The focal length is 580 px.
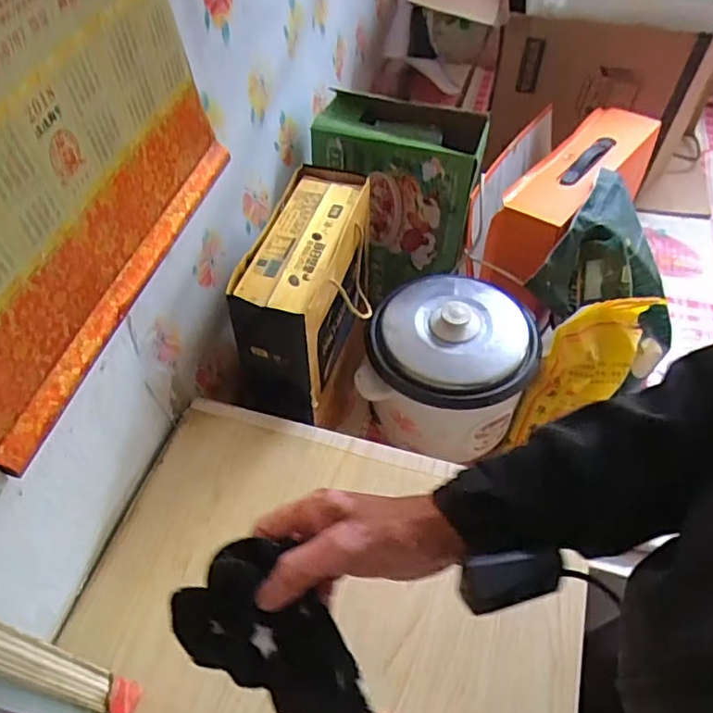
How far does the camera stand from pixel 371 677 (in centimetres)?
61.7

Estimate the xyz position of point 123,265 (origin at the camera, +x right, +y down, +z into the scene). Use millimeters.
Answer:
(-225, -88, 556)

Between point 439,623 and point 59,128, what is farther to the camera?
point 439,623

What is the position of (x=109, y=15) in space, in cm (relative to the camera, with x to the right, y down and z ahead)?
(-19.9, -27.5, 46.8)

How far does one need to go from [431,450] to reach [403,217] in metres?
0.402

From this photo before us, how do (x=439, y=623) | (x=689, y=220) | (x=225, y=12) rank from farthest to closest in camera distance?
(x=689, y=220) > (x=225, y=12) > (x=439, y=623)

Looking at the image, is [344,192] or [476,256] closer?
[344,192]

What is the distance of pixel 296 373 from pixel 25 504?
0.349 m

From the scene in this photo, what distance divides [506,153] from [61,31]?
0.832 m

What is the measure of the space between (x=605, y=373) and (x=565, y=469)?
563 mm

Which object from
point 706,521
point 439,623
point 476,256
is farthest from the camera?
point 476,256

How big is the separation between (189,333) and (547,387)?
1.811 feet

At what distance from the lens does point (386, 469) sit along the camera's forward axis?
0.750 m

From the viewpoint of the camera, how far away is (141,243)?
577mm

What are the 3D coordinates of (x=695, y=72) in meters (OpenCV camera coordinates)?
(0.648, -0.542, 1.132)

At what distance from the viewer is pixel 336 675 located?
0.387 metres

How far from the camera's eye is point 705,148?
4.888 feet

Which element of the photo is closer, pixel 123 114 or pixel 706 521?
pixel 706 521

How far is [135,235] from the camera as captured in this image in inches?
22.20

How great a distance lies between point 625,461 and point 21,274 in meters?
0.452

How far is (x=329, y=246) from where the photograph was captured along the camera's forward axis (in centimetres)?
75.7

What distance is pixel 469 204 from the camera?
3.259 feet

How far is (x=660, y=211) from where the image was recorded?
53.59 inches
